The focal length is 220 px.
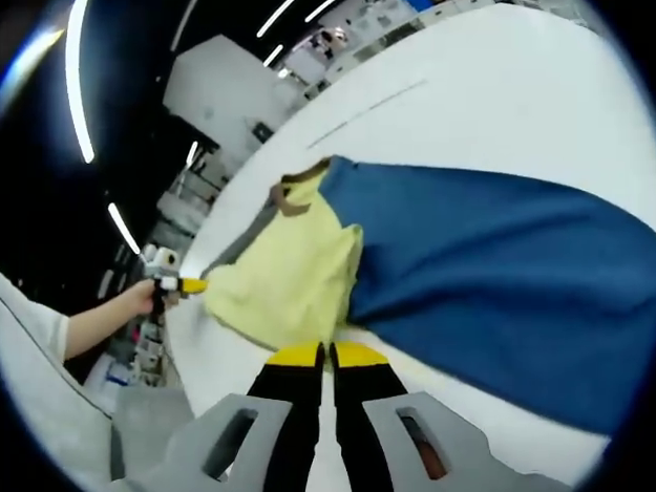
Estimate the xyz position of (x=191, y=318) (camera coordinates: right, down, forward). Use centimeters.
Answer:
(-37.2, 19.9, 50.5)

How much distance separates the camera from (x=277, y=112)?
2574 millimetres

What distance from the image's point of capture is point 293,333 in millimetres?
142

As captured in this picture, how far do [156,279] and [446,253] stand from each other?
0.482m

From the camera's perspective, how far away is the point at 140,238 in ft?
13.017

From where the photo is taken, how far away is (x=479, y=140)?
0.136m

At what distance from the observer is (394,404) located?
0.182 feet

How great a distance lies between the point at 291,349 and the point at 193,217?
5.554 meters

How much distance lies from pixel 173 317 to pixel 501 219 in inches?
43.15

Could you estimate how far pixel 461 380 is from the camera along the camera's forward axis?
0.260ft

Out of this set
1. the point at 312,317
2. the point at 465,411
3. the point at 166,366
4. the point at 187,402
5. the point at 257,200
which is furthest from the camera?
the point at 166,366

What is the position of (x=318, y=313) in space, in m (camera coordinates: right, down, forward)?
(-0.006, 0.040, 0.129)

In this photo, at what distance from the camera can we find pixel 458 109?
0.169 m

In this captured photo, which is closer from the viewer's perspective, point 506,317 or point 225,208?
point 506,317

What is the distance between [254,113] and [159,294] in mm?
2963

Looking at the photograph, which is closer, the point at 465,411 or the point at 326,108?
the point at 465,411

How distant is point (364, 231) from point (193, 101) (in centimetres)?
361.7

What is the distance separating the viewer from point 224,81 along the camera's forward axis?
2175mm

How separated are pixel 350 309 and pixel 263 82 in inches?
135.52

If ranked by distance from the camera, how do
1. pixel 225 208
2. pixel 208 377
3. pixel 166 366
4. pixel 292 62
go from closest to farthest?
pixel 208 377 < pixel 225 208 < pixel 292 62 < pixel 166 366

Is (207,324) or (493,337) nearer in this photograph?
(493,337)

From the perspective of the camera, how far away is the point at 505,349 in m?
0.068

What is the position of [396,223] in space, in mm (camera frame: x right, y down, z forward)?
(49, -16, 156)
